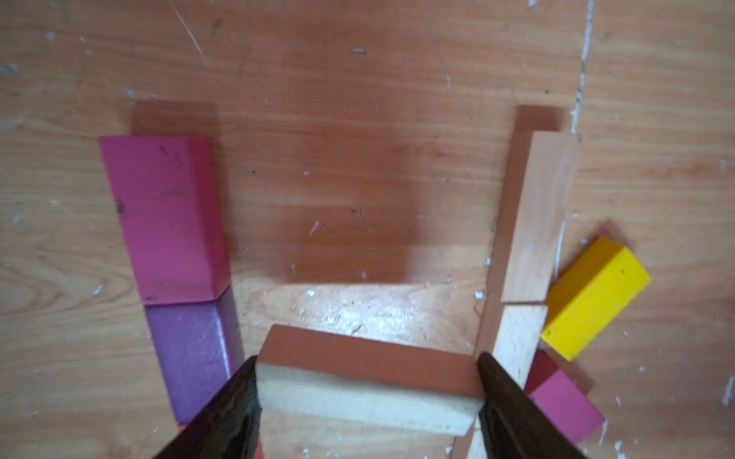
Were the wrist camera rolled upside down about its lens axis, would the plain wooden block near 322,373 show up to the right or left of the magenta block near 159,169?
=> left
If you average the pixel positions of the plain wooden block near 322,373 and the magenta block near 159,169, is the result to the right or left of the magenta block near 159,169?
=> right
